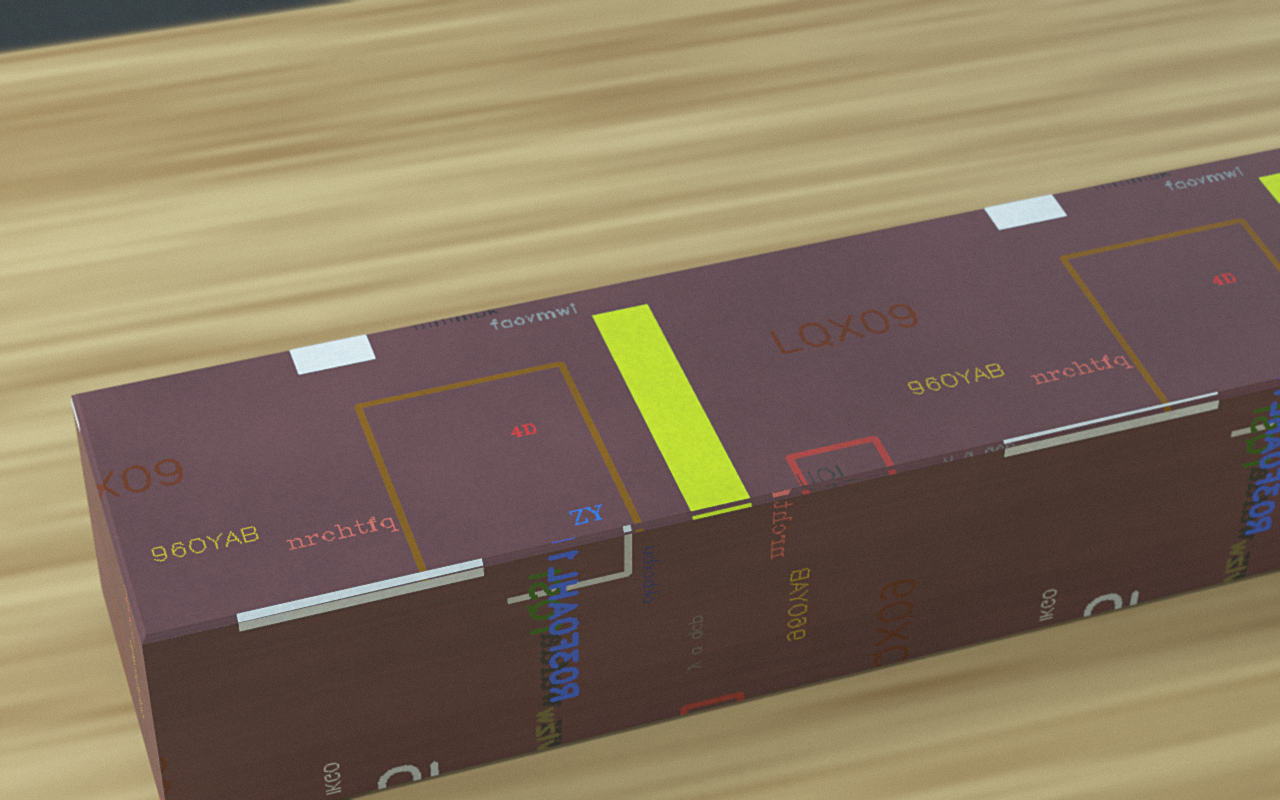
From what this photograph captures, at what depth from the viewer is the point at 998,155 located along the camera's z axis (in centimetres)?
48.9

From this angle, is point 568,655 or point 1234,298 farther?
point 1234,298

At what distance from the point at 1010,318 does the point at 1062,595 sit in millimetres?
40

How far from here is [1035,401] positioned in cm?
38.4

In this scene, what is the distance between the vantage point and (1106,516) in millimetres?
393

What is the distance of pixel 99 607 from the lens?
40.6 centimetres

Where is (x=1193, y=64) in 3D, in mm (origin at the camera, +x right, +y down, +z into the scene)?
(98, -59, 510)

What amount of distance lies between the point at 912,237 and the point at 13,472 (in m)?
0.137

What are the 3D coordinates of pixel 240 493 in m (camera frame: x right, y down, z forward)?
(-0.051, 0.012, 0.369)

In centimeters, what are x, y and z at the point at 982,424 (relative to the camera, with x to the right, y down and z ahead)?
(4.5, 0.3, 38.0)

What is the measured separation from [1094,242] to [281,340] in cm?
12.8

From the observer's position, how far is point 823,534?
1.237ft

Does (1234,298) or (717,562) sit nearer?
(717,562)

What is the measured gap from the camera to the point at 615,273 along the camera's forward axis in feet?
1.522

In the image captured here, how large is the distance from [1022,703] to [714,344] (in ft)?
0.213

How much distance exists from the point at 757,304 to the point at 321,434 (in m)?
0.064

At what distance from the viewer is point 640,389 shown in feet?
1.262

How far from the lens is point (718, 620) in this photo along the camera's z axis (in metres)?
0.381

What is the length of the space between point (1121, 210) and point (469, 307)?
10.6 centimetres

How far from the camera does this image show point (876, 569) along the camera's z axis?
0.385m
